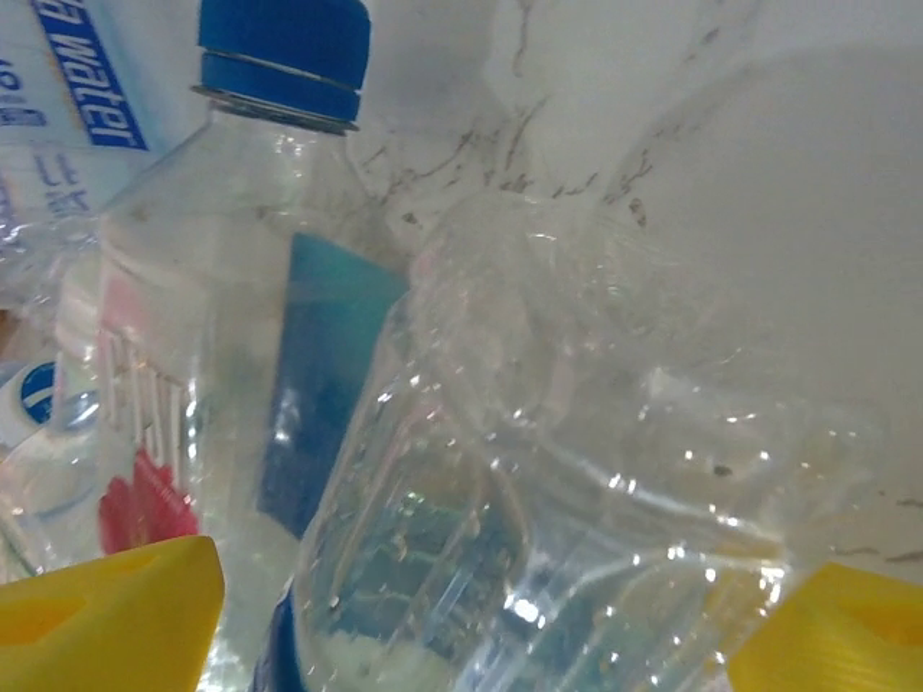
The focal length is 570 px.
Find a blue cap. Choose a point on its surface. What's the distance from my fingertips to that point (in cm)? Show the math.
Where the fingertips would meet: pixel (464, 569), depth ~ 9.3 cm
Blue cap: pixel (290, 54), depth ~ 9.4 cm
Forward = object depth - fingertip depth = 9.4 - 9.3 = 0.1 cm
Right of the fingertips ~ -2.9 cm
Down from the fingertips ~ -8.6 cm
Distance = sqrt(forward**2 + right**2 + down**2) = sqrt(0.1**2 + (-2.9)**2 + (-8.6)**2) = 9.1 cm
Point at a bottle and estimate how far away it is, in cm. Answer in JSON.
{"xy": [257, 202], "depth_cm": 10.7}
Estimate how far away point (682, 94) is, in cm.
9.5
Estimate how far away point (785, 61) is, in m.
0.09
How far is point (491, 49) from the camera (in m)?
0.11
